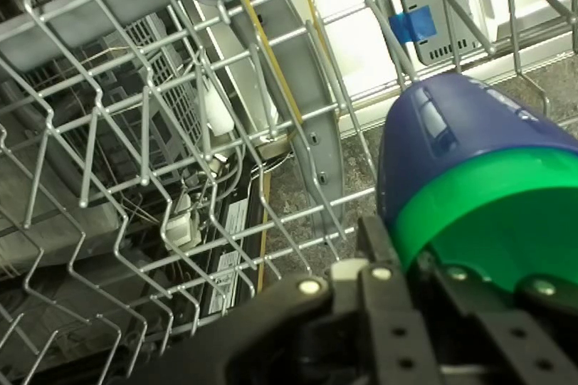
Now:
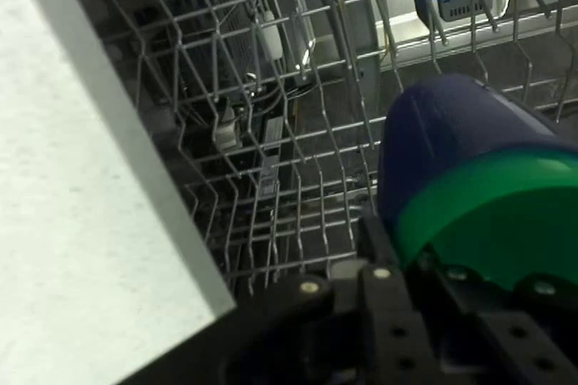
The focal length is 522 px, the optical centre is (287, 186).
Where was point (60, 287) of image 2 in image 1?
out of view
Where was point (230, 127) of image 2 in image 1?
[183, 219]
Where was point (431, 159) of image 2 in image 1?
moved
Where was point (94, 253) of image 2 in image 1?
out of view
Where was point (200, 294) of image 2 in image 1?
out of view
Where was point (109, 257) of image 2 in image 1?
out of view
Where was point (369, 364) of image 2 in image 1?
on the gripper
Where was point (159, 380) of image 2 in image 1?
on the gripper
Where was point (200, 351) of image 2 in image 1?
on the gripper
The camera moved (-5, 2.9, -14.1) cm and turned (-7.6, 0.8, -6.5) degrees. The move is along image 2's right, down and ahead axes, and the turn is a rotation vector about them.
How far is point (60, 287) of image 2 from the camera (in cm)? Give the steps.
Same point in image 1: out of view, so can't triangulate
Depth ≈ 24.2 cm
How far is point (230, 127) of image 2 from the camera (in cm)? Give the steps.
Same point in image 1: (183, 219)
Lens distortion: small
Corrected for the turn = (183, 219) rotated by (7.6, -0.8, 6.5) degrees = (176, 137)
Disparity in x = 176 − 230 = -54 px
Pixels from centre = 176 − 287 = -111 px
Depth = (focal length × move right − pixels from centre × move ahead) / disparity = (522 × (-5) − (-111) × (-14.1)) / (-54) = (-2610 − 1565.1) / (-54) = -4175.1 / (-54) = 77.3 cm
